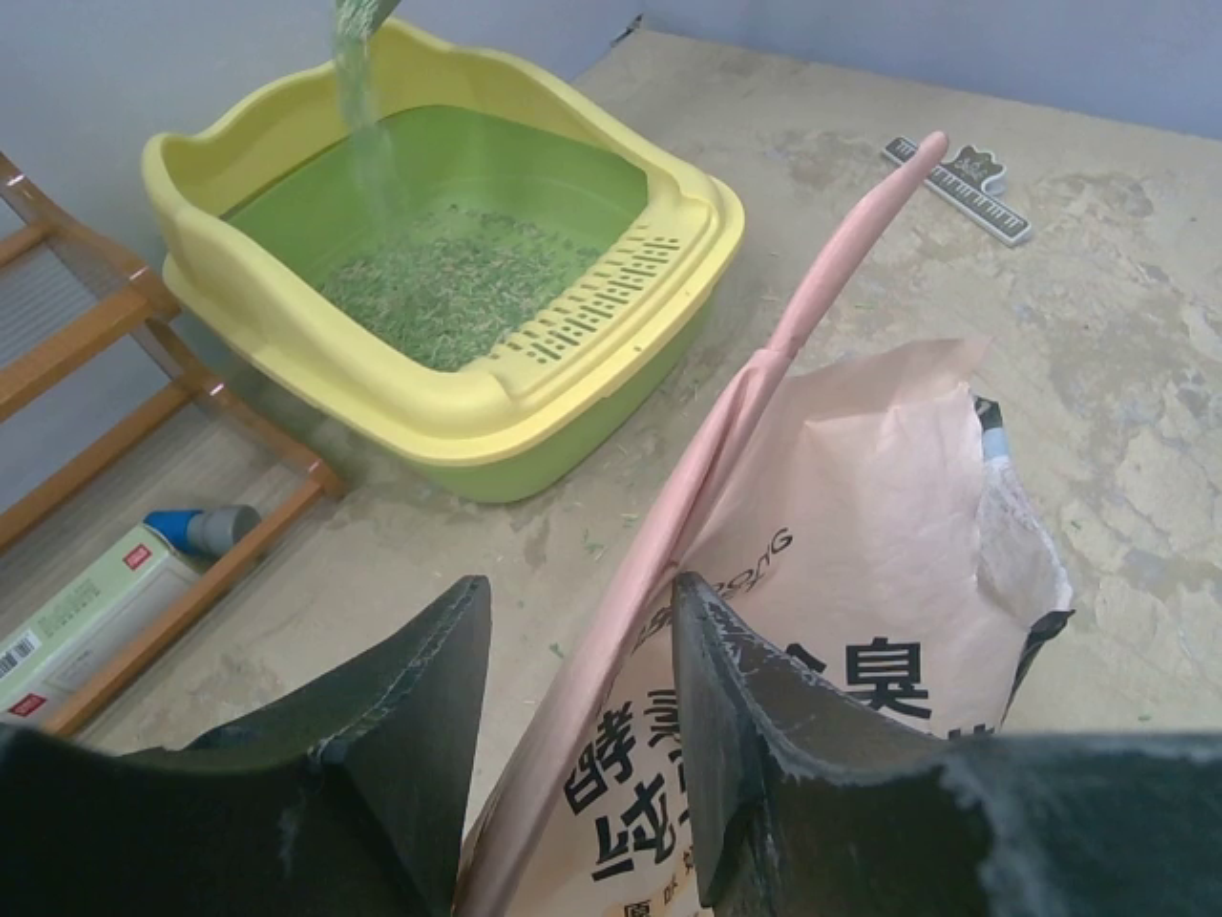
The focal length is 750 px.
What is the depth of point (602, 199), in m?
0.564
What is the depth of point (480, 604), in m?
0.129
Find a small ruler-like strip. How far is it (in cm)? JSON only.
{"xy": [986, 211], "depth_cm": 55.3}
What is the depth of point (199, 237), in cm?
42.2
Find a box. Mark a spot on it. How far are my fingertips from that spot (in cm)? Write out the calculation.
Where the fingertips would meet: pixel (579, 590), depth ≈ 14.8 cm
Box: pixel (100, 612), depth ≈ 38.9 cm
Ahead = object depth − fingertip depth = 38.9 − 14.8 = 24.1 cm
Right of the fingertips ≈ -26.8 cm
Down from the fingertips ≈ 5.3 cm
Total distance = √(ahead² + right² + down²) = √(24.1² + (-26.8)² + 5.3²) = 36.4 cm
